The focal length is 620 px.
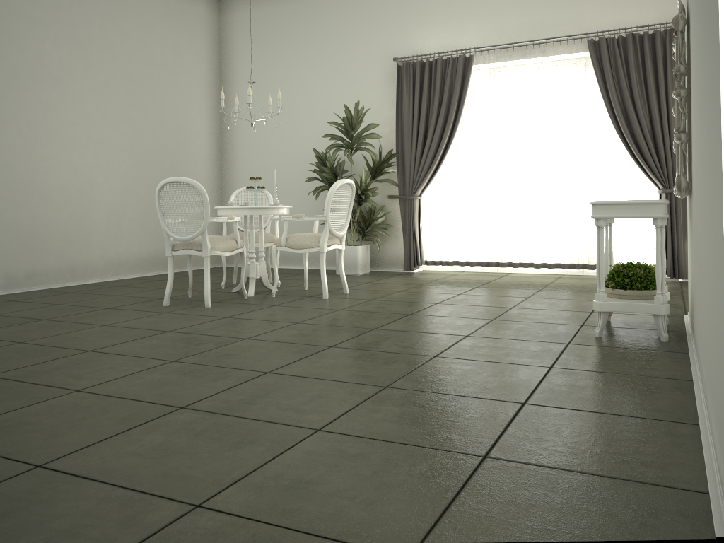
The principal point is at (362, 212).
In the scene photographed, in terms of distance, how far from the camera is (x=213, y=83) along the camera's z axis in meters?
9.03

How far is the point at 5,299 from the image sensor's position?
574 centimetres

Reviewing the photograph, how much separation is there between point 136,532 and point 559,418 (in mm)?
1465

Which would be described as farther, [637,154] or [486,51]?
[486,51]

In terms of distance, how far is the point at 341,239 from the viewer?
5.80m

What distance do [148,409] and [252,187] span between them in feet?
11.9

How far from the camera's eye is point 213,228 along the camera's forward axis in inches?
354

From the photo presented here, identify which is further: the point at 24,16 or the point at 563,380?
the point at 24,16

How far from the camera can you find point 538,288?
6.05m

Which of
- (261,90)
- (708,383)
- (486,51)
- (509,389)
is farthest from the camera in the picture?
(261,90)

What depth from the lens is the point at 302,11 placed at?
28.0 ft

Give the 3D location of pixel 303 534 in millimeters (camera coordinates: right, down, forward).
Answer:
(-136, 754, 1460)

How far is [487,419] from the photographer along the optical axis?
2251 millimetres

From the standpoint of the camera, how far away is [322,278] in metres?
5.51

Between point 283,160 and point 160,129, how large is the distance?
1.67 m

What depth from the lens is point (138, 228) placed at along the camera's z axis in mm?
7712

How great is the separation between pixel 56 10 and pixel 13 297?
10.1 feet

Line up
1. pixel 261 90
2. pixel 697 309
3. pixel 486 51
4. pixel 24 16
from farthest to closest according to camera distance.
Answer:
1. pixel 261 90
2. pixel 486 51
3. pixel 24 16
4. pixel 697 309

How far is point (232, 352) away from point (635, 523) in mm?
2349

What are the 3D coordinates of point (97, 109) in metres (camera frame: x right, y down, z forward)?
(-3.04, -1.19, 7.18)

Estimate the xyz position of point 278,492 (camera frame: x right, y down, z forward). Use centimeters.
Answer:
(-23, 76, 168)

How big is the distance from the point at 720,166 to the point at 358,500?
1258 millimetres

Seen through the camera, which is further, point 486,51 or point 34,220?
point 486,51
